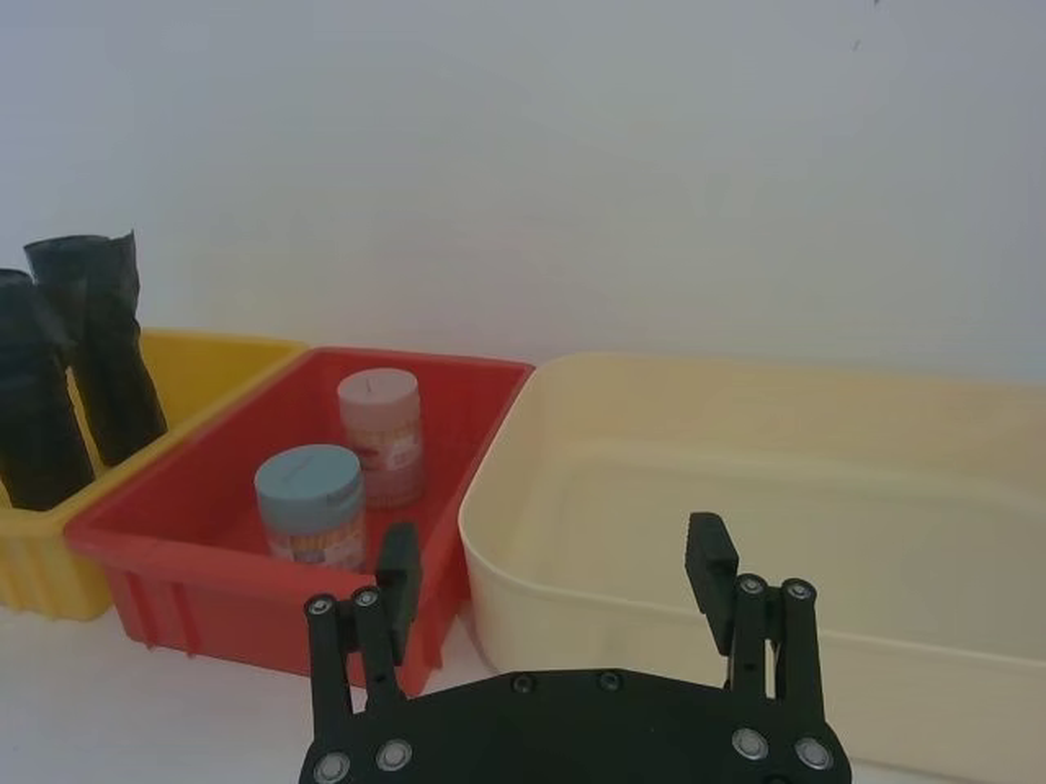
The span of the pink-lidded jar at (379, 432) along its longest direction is 3.5 in.
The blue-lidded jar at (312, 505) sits 11.7 in from the camera.
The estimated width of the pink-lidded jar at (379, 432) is 1.8 in.
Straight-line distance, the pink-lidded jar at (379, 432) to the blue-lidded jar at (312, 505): 3.7 in.
